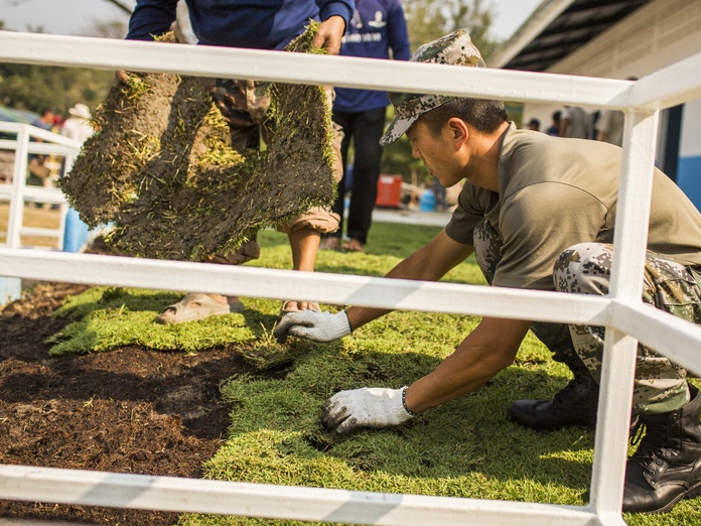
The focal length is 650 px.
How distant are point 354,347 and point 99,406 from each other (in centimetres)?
83

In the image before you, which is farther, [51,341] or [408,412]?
[51,341]

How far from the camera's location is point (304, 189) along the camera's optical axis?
213 centimetres

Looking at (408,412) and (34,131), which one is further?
(34,131)

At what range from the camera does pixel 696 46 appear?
7.99m

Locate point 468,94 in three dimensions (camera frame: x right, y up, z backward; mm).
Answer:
(200, 285, -1081)

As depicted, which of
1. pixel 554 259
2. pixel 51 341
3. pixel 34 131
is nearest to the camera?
pixel 554 259

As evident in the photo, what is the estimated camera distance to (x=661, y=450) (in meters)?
1.59

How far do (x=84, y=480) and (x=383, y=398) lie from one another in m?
0.83

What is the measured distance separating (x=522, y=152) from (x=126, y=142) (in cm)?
164

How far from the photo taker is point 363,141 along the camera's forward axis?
4761 mm

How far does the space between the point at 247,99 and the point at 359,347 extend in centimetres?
109

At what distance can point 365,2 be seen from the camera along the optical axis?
4.74 m

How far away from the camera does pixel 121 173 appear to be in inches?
103

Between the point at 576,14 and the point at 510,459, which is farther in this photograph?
the point at 576,14

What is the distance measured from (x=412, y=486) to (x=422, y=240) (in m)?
5.30

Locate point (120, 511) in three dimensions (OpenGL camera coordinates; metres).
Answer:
(-0.50, -0.54, -1.50)

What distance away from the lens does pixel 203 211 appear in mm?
2545

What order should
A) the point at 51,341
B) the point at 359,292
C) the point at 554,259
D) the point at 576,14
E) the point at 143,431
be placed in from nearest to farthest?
the point at 359,292 → the point at 554,259 → the point at 143,431 → the point at 51,341 → the point at 576,14

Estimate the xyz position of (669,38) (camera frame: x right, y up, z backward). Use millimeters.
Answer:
(4566, 3212, -8930)

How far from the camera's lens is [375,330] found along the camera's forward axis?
101 inches

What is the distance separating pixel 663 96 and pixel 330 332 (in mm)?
1442

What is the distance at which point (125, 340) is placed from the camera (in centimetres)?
246
